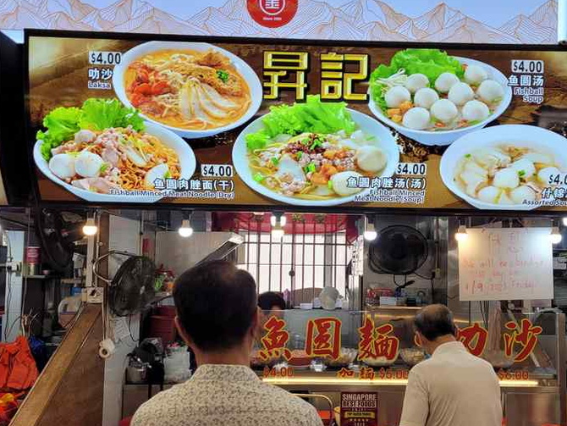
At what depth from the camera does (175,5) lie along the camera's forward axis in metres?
4.23

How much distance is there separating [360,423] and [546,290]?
170 centimetres

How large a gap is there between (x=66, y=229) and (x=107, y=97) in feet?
10.3

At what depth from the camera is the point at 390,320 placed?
183 inches

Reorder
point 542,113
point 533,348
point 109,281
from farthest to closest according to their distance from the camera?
point 109,281 → point 533,348 → point 542,113

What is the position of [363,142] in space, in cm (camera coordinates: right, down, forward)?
(50, -43, 373)

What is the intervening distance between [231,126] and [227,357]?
234 cm

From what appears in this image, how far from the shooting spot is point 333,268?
10.9 meters

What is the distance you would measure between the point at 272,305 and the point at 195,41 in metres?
3.75

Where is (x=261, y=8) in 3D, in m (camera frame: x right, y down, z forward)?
(-0.15, -1.38, 4.17)

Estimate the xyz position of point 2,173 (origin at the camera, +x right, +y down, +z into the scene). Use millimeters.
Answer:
(-1718, -239, 3796)

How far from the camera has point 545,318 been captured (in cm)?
438

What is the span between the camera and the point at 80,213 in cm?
634

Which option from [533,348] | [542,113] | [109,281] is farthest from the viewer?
[109,281]

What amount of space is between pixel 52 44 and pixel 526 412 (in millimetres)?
4041

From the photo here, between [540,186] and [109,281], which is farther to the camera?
[109,281]

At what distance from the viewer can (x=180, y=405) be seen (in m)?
1.53

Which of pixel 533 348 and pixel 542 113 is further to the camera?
pixel 533 348

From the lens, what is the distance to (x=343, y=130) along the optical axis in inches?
147

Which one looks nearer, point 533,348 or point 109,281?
point 533,348

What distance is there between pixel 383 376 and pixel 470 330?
751mm

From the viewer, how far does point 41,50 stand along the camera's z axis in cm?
372

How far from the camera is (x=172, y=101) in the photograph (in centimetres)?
376
